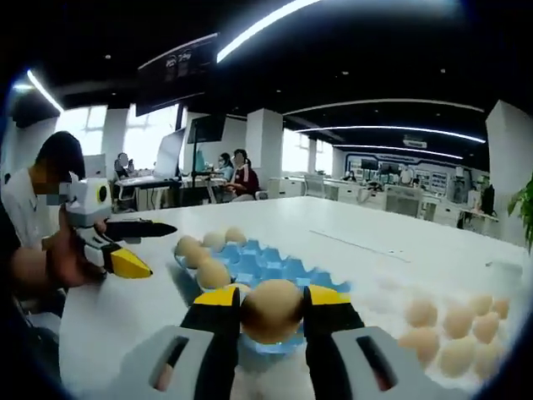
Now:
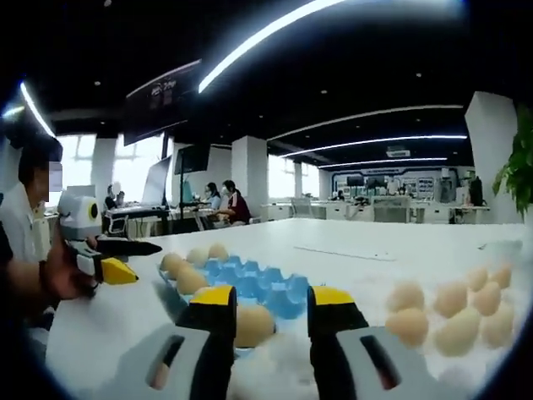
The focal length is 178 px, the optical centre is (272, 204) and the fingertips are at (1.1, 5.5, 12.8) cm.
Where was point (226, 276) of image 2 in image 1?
[246, 262]
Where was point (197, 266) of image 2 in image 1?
[214, 251]
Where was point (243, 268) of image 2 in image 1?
[262, 255]
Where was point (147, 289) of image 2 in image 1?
[161, 272]
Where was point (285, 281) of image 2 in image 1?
[308, 274]
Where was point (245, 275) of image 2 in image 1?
[265, 267]
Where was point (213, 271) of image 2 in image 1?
[232, 256]
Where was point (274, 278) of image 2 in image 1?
[296, 270]
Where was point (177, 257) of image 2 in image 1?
[193, 241]
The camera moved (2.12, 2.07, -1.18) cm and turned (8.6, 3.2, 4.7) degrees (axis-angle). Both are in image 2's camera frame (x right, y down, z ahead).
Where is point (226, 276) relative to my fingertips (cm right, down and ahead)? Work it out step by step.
In image 1: (246, 262)
Lens distortion: too large to triangulate
Depth by eye ~ 24.0 cm
Right of the camera ~ -6.7 cm
Down from the camera ~ 10.4 cm
From the fingertips = (right, down, depth) - fingertips = (-6.7, 10.4, 24.0) - (1.1, 5.5, 12.8) = (-7.8, 4.9, 11.2) cm
Between the fingers? no
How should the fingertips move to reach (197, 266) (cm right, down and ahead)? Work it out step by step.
In image 1: (214, 251)
Lens distortion: too large to triangulate
Depth by eye ~ 26.8 cm
Right of the camera ~ -12.6 cm
Down from the camera ~ 10.4 cm
From the fingertips = (right, down, depth) - fingertips = (-12.6, 10.4, 26.8) - (1.1, 5.5, 12.8) = (-13.7, 4.9, 14.0) cm
Between the fingers? no
